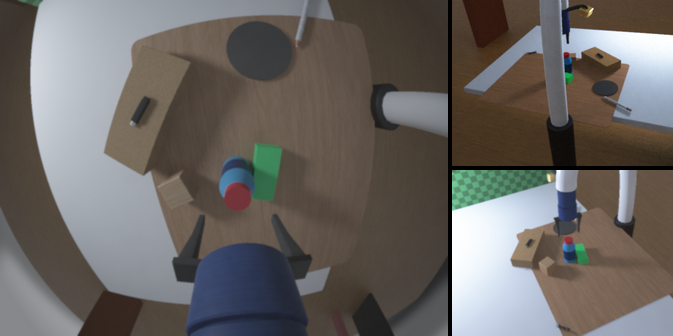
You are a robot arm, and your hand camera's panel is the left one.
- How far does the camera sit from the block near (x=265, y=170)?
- ~263 mm
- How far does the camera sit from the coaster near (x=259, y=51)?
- ~228 mm
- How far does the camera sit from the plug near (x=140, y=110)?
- ~223 mm
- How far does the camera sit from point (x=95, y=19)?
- ~212 mm
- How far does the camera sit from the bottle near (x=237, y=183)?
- ~198 mm
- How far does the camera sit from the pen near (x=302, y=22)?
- ~202 mm
